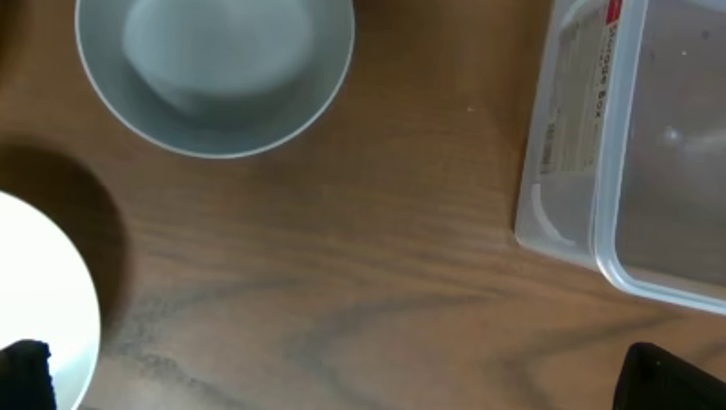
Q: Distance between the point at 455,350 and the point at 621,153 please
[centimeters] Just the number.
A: 14.2
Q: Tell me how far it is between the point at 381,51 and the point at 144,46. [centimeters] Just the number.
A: 12.1
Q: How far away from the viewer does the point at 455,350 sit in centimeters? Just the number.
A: 31.9
